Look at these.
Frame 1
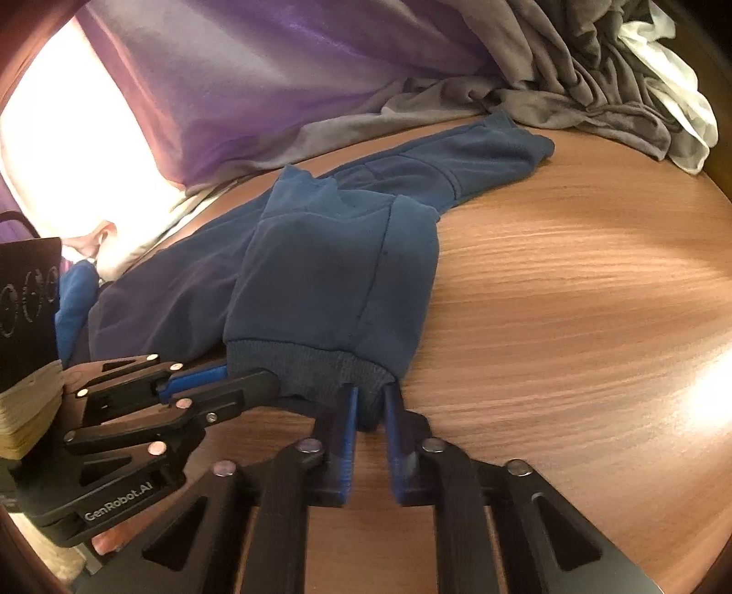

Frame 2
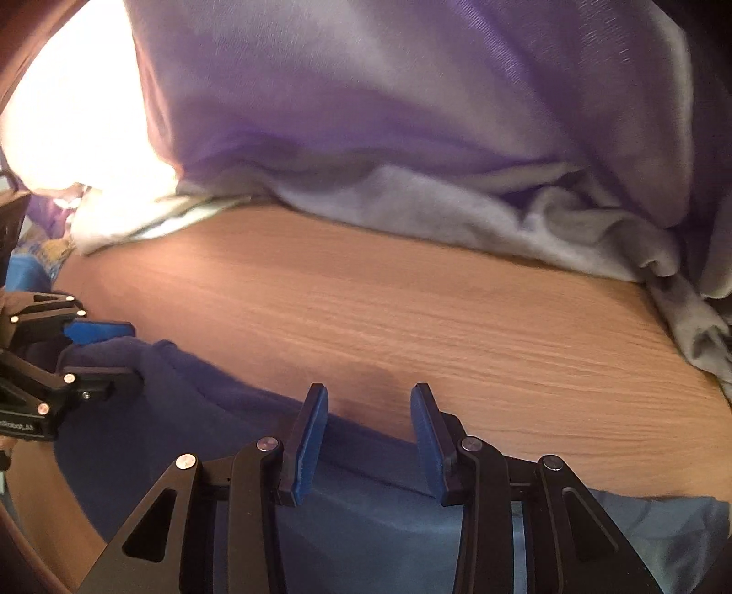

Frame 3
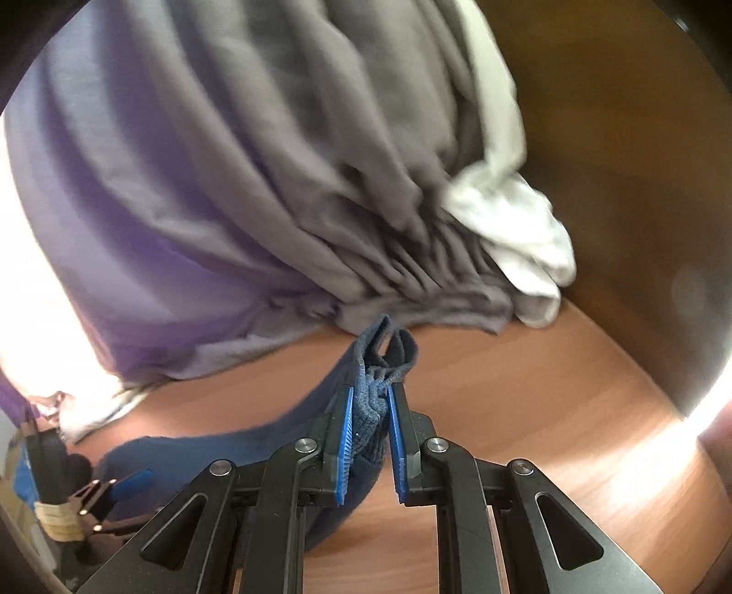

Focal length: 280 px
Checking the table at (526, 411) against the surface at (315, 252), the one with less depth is the table at (526, 411).
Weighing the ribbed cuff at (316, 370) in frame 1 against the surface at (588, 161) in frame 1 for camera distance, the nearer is the ribbed cuff at (316, 370) in frame 1.
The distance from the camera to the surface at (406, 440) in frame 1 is 8.0cm.
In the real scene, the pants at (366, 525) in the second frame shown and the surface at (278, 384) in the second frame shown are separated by 9.5cm, point to point.
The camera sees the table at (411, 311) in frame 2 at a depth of 17.2cm.
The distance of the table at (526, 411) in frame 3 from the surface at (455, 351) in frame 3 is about 10.7cm.
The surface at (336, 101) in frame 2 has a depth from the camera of 13.8cm.
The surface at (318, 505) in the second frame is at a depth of 10.1cm.
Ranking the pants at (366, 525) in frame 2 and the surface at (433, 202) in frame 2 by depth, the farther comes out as the surface at (433, 202) in frame 2.
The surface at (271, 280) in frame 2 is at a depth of 20.2cm.
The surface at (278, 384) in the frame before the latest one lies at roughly 15.7cm from the camera.
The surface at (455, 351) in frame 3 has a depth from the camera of 29.3cm.
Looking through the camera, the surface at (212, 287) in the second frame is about 20.7cm away.
